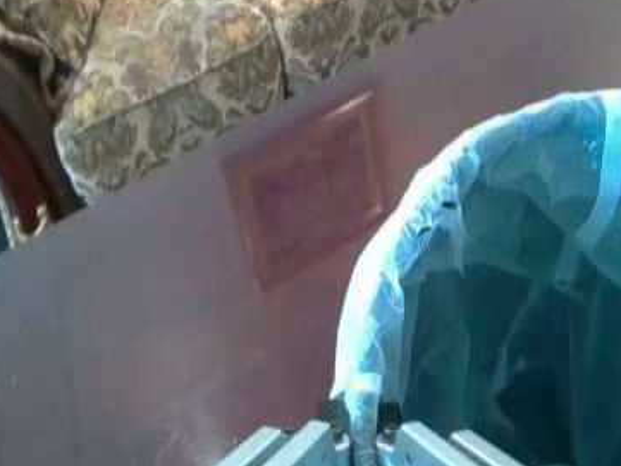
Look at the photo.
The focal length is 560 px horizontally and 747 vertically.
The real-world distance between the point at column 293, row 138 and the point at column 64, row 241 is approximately 0.4 metres.
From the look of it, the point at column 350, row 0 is 1.3 metres from the camera.
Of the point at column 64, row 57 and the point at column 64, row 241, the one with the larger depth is the point at column 64, row 57.
